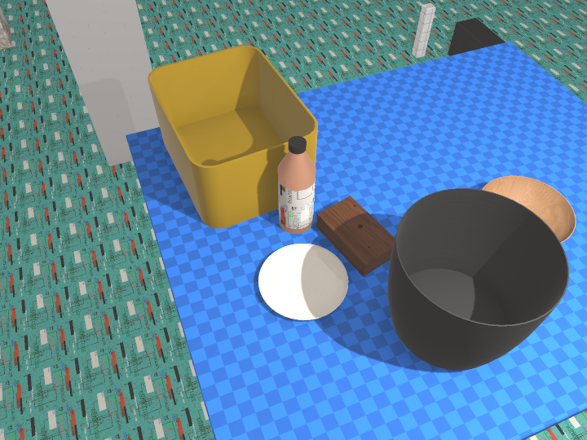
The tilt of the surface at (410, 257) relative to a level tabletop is 79°.
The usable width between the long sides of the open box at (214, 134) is 234 millimeters.
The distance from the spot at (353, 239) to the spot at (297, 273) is 117 millimeters.
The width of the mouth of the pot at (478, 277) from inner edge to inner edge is 230 millimeters.
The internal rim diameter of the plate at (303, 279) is 155 millimeters.
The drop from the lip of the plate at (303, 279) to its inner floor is 10 millimeters.
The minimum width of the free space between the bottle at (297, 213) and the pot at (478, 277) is 179 millimeters.
